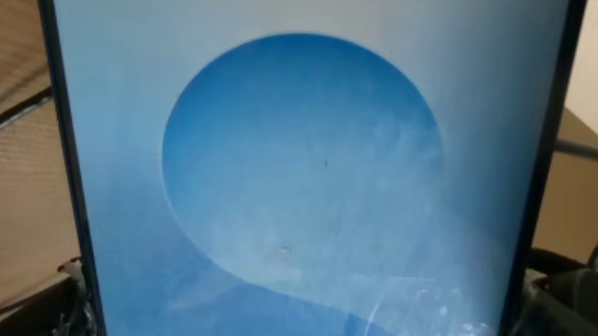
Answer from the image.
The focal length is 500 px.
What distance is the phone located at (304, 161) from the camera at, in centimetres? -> The depth is 8.0 cm.
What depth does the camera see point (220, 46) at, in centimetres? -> Roughly 7.3 cm from the viewpoint.
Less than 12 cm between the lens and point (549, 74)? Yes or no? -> yes
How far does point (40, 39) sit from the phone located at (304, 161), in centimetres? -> Just about 14.8 cm.
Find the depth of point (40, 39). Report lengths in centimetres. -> 18.2 cm or so.
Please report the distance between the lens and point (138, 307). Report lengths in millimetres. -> About 92 mm.
